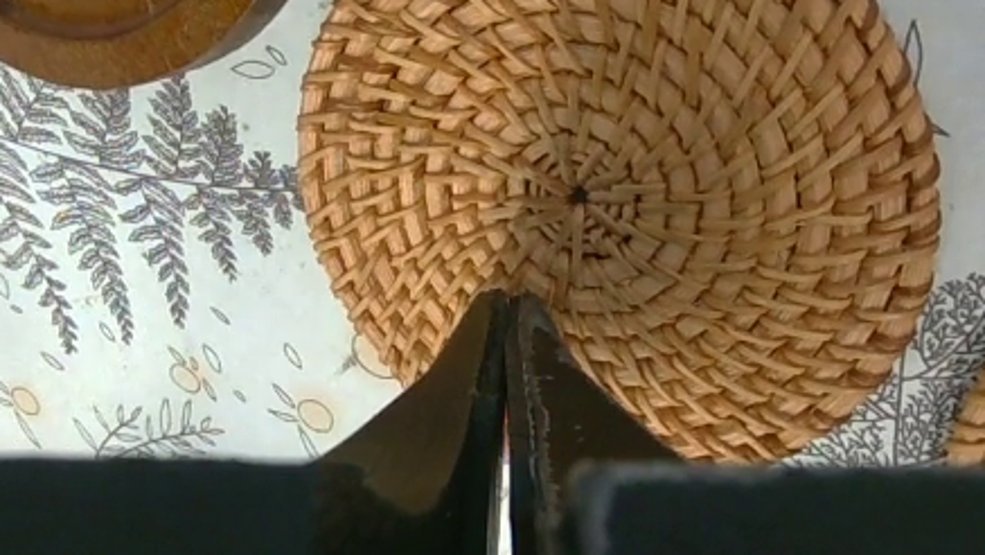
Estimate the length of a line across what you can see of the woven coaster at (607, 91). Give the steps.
Physical span ≈ 10.2 cm
Edge pixels: (312, 61), (937, 227)
Span in the image = √((937 - 312)² + (227 - 61)²) = 647 px
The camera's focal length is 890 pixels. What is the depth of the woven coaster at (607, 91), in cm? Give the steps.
Distance from the camera = focal length · physical span / span in the image = 890 · 10.2 / 647 = 14.0 cm
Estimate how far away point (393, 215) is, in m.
0.156
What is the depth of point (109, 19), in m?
0.158
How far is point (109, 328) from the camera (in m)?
0.201
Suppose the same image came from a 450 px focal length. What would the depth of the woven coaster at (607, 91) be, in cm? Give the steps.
Distance from the camera = focal length · physical span / span in the image = 450 · 10.2 / 647 = 7.1 cm
